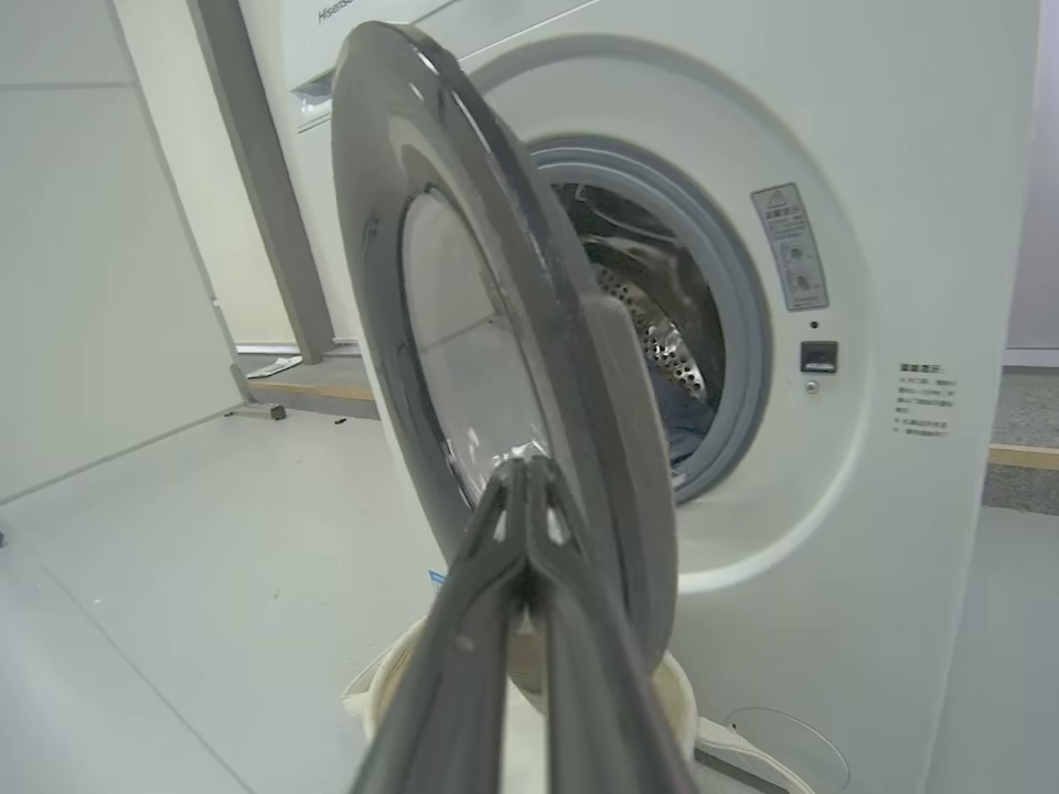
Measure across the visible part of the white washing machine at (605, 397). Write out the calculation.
True size ≈ 53.7 cm
Edge pixels: (378, 397), (995, 397)
Size in the image = 995 - 378 = 617 px
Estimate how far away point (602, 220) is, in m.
0.448
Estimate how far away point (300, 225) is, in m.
2.342
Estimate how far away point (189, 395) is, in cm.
212.0
